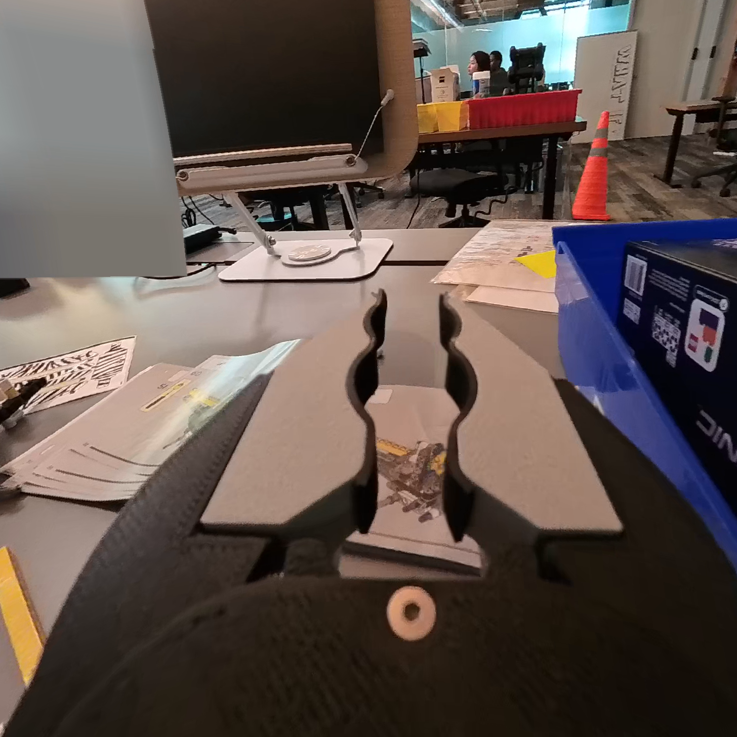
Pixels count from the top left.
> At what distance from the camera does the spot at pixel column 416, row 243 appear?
Approximately 0.607 m.
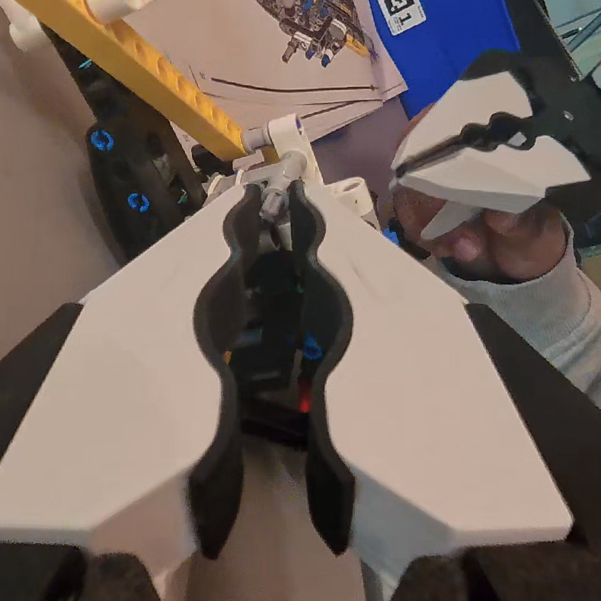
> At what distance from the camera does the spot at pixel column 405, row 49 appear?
Approximately 0.501 m.
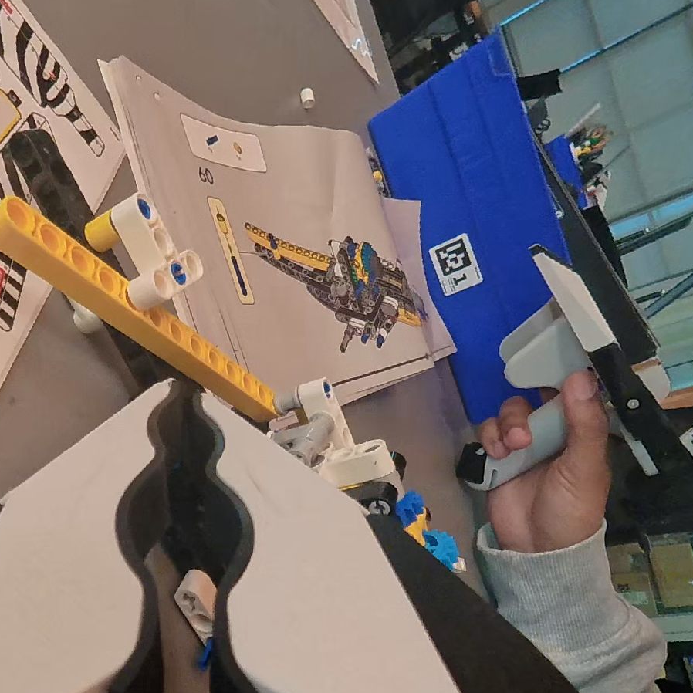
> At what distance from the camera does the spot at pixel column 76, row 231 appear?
Approximately 0.141 m.
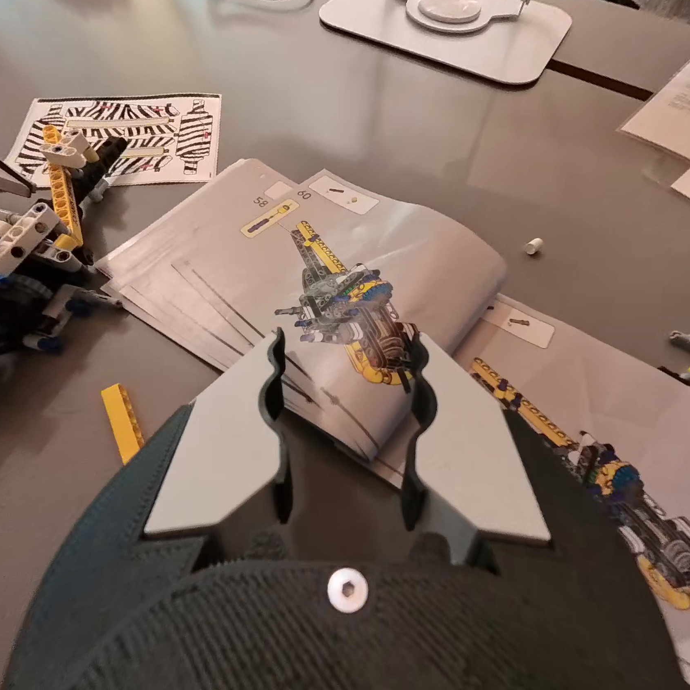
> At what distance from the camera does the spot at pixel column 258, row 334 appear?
Approximately 0.177 m.
